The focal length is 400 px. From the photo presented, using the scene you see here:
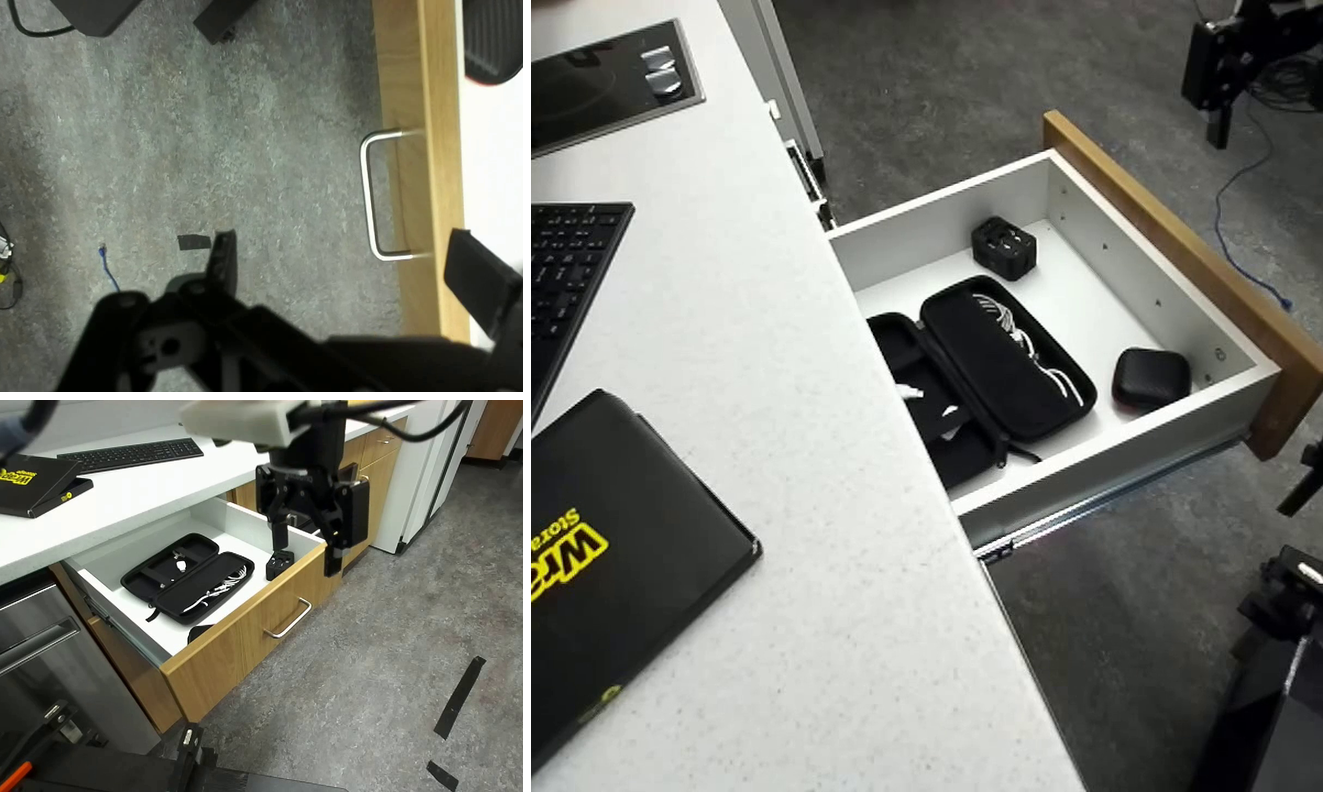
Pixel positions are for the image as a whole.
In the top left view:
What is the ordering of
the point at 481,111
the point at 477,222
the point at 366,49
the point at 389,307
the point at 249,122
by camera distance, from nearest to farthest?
the point at 481,111
the point at 477,222
the point at 366,49
the point at 249,122
the point at 389,307

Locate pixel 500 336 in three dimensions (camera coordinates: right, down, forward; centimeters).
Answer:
(5.3, 3.1, 8.9)

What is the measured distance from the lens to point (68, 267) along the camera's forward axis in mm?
1306

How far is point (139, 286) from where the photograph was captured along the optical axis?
1299mm

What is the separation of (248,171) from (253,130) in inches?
4.79

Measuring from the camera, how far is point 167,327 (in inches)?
4.41

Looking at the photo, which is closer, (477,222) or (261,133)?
(477,222)

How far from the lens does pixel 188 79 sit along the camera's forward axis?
3.535 ft

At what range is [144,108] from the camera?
1.12 meters

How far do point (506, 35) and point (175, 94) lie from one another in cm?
92.4

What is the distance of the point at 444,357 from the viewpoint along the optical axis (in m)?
0.09

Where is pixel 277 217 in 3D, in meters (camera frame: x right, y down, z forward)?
(0.047, 0.061, 1.166)

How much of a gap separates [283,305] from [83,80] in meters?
0.88

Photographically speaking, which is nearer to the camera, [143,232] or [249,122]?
[249,122]

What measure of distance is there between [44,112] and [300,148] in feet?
2.43

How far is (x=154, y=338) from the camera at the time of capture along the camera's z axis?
0.11 meters

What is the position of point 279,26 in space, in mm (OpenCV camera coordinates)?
(45, -427, 1009)

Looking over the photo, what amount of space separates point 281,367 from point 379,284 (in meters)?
1.19

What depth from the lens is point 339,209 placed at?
3.721ft

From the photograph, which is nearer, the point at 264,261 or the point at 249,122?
the point at 249,122

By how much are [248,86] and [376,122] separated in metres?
0.35

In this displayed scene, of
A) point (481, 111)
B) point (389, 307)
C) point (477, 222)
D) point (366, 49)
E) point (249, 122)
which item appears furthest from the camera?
point (389, 307)

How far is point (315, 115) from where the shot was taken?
41.92 inches
